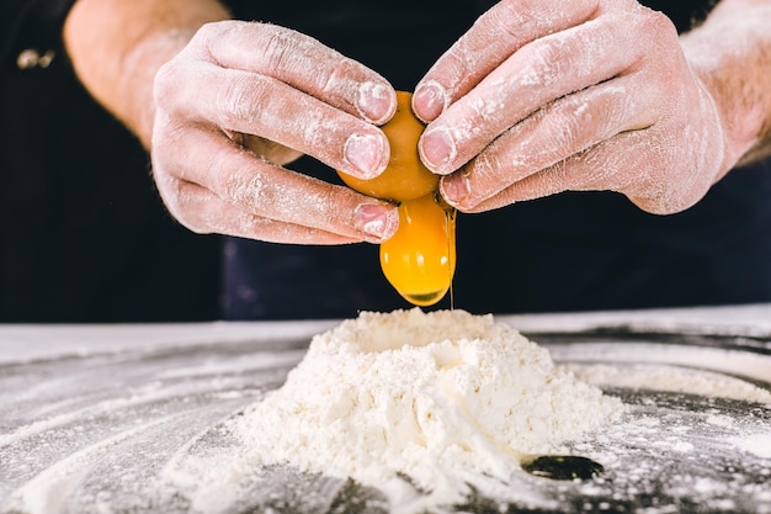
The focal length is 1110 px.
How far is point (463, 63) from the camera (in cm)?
38.0
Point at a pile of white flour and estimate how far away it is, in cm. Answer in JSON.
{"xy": [423, 402], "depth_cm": 37.8}
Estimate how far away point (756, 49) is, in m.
0.54
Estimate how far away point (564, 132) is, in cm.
38.3
